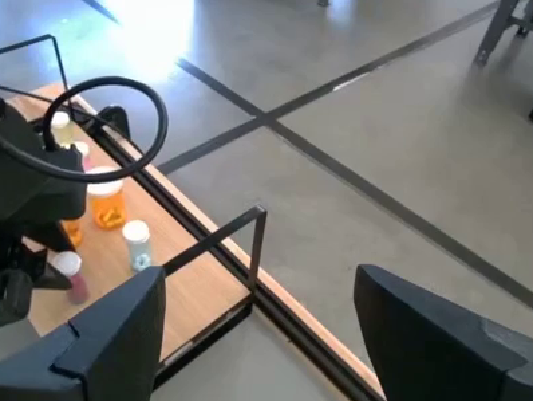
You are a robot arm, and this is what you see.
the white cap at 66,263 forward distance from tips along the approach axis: 281 mm
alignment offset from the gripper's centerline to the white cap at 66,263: left 168 mm, down 132 mm
